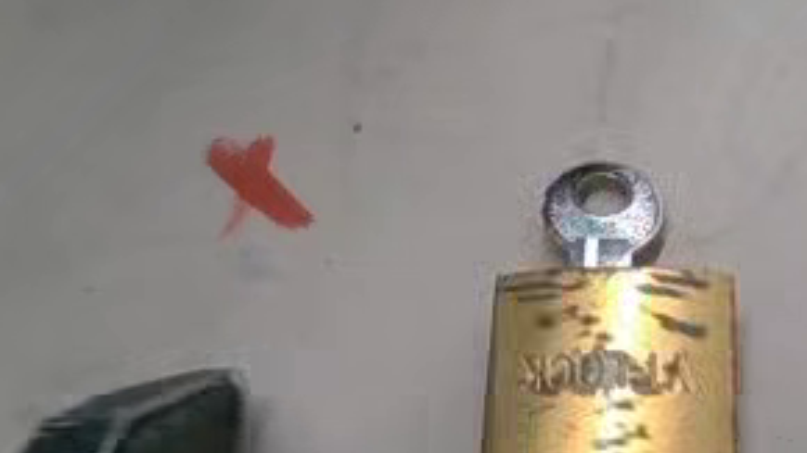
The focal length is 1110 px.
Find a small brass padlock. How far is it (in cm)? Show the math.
Location: (613, 351)
Opposite edges: (486, 429), (733, 445)
Apparent span = √((733 - 486)² + (445 - 429)²) = 248 px
Real span ≈ 2.3 cm
Depth = focal length · real span / apparent span = 1110 · 2.3 / 248 = 10.3 cm
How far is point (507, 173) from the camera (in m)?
0.12
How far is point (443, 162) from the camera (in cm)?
12.0
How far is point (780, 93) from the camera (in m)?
0.12
